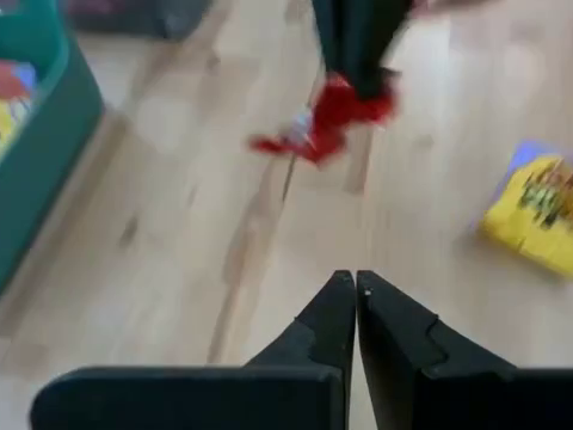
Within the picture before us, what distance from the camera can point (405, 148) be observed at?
23.0cm

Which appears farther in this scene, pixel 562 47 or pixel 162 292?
pixel 562 47

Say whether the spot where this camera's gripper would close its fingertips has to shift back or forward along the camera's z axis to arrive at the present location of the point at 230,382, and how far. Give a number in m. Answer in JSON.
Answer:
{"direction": "back", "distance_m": 0.073}

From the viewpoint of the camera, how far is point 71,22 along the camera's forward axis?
326mm

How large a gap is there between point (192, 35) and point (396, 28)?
0.214 meters

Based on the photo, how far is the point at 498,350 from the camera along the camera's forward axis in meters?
0.165

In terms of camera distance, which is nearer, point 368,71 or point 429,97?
point 368,71

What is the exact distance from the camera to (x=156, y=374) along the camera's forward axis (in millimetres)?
36

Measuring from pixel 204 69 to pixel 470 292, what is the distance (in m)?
0.236

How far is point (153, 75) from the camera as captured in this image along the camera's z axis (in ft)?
0.972

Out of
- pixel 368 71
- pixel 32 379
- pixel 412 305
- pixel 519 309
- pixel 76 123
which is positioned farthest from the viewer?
pixel 76 123

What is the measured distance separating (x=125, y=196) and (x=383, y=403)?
0.685ft

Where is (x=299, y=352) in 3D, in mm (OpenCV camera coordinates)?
(2, 22, 62)

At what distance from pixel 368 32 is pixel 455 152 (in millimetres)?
112

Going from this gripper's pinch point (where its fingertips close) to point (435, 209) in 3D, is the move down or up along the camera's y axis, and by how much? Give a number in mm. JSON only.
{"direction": "up", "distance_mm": 23}

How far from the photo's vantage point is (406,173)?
0.220 metres

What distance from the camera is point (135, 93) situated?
11.36 inches

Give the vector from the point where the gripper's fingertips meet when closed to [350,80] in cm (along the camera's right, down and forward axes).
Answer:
(0.5, -7.2, 4.1)

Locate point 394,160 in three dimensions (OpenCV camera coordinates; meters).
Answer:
(0.065, -0.032, 0.226)

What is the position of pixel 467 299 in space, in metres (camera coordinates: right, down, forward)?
(0.087, 0.041, 0.179)

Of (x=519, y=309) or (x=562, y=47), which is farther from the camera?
(x=562, y=47)

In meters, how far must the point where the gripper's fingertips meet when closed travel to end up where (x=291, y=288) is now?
0.091

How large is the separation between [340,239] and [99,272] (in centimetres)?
13.2

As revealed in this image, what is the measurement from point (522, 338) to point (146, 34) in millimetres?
330

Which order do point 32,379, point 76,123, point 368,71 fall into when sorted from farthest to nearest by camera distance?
point 76,123 > point 32,379 > point 368,71

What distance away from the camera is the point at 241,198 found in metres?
0.229

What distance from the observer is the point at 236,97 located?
272 millimetres
